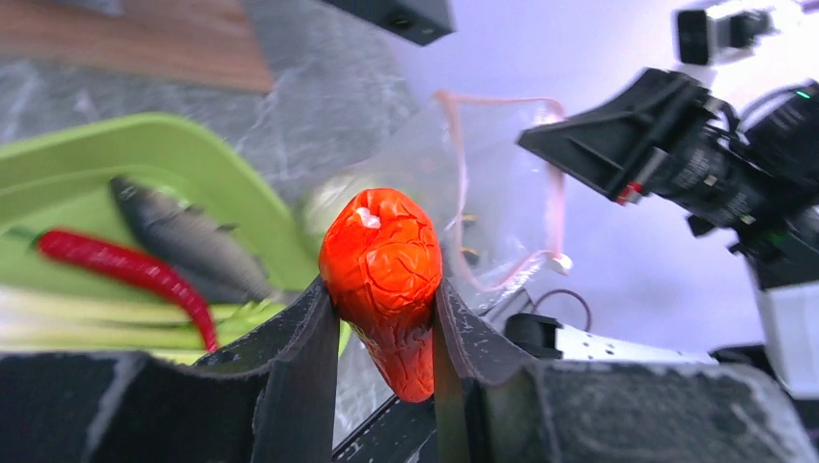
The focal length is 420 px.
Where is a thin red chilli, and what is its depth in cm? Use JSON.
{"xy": [126, 270], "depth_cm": 33.1}
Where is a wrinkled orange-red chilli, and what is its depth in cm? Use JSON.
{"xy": [382, 275], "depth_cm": 11.3}
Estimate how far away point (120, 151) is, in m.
0.355
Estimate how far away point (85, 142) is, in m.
0.319
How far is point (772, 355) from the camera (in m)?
0.436
